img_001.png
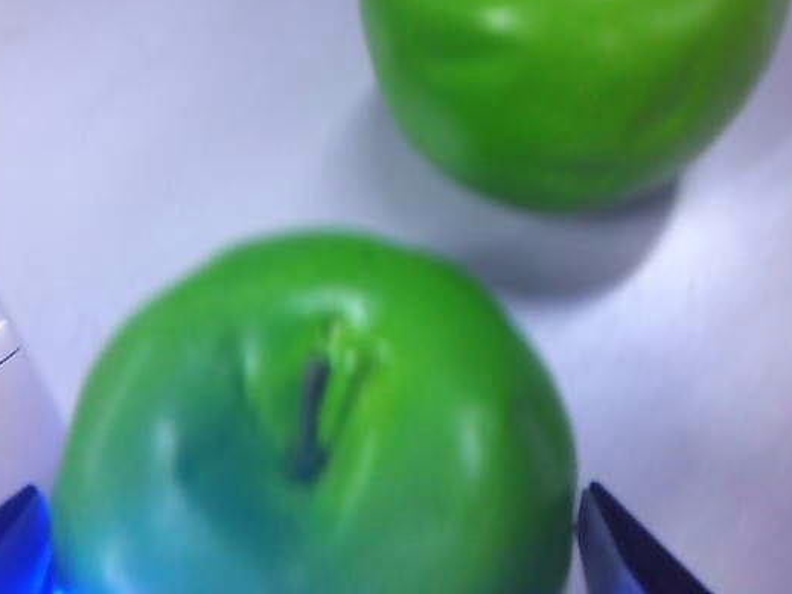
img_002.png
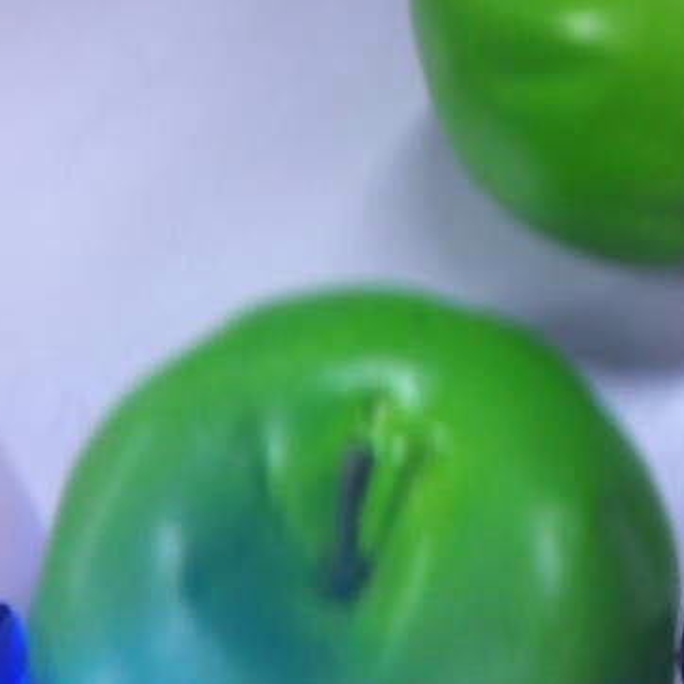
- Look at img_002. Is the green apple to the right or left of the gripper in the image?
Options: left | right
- right
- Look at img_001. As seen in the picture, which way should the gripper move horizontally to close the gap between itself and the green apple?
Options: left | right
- right
